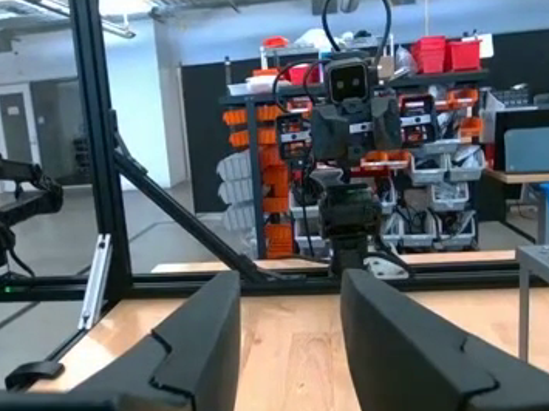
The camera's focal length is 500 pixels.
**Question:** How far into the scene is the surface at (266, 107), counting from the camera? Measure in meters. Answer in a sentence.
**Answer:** The camera sees the surface at (266, 107) at a depth of 2.802m.

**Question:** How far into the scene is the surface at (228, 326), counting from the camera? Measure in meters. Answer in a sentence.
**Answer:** The camera sees the surface at (228, 326) at a depth of 0.079m.

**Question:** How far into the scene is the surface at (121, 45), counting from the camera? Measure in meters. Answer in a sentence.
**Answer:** The camera sees the surface at (121, 45) at a depth of 4.678m.

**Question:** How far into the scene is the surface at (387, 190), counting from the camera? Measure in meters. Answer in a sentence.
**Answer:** The camera sees the surface at (387, 190) at a depth of 2.440m.

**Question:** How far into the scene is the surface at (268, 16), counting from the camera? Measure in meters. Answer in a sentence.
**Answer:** The camera sees the surface at (268, 16) at a depth of 4.632m.

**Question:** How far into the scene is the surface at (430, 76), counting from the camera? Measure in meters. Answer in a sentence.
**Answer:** The camera sees the surface at (430, 76) at a depth of 2.243m.

